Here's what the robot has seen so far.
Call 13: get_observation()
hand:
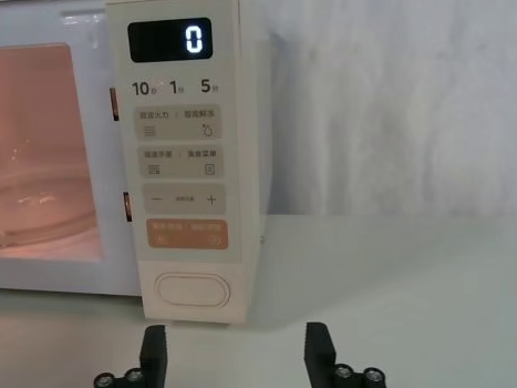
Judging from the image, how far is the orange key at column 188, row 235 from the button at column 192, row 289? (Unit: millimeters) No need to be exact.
45

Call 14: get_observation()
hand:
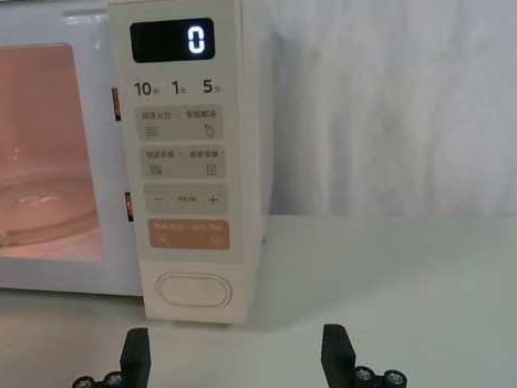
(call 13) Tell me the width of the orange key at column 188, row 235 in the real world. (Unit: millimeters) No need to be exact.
22

